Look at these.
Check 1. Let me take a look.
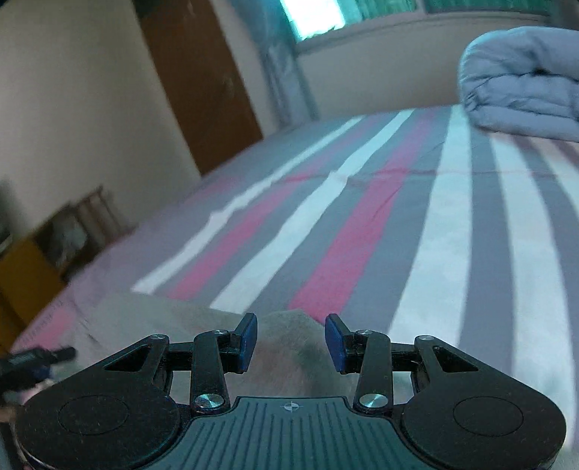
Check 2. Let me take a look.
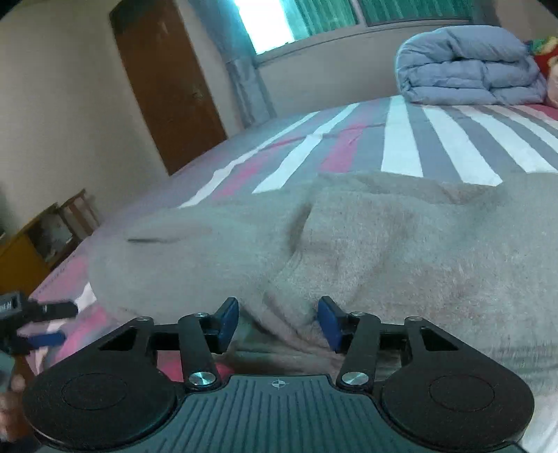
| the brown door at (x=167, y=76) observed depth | 65.6 inches. |
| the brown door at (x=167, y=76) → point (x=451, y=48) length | 79.6 inches. |
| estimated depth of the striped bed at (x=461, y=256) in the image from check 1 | 8.3 inches. |
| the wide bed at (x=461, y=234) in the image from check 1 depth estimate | 9.2 inches. |
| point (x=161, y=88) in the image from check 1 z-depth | 78.4 inches. |
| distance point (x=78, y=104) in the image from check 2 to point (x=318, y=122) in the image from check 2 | 80.3 inches. |
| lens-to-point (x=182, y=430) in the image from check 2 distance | 1.5 inches. |
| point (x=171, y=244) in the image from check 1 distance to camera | 18.0 inches. |
